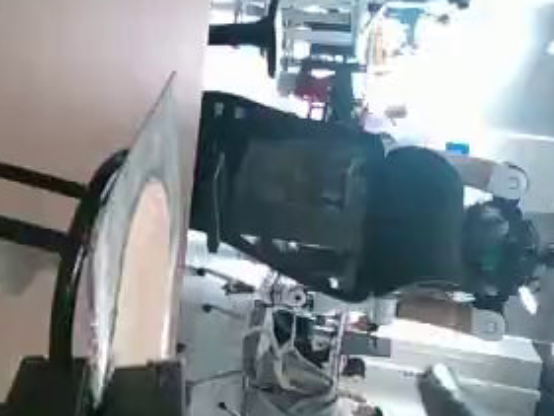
Input: How far off is pixel (529, 241) from whoever took this picture in metres?
Output: 2.22 meters
Input: From where the camera stands, is pixel (387, 68) or pixel (442, 170) closer?
Output: pixel (442, 170)
Input: Would you say pixel (531, 32) is behind pixel (247, 292), depth-wise, from the camera's view? Return a boolean.
Output: true
Input: From where this photo was taken, how far away is pixel (397, 359) in metres?
Output: 6.11 meters
Input: How long would a straight line from pixel (247, 292) to pixel (442, 170) be in metres?
Output: 2.65 meters
Input: Depth of pixel (2, 48) from the viewer in metres?
Output: 0.37 meters
